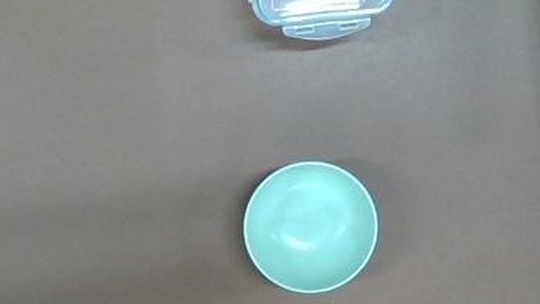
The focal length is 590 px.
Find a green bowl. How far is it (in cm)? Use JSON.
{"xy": [312, 218], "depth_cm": 62.9}
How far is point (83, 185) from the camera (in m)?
0.626
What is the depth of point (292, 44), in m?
0.608
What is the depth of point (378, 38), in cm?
60.8
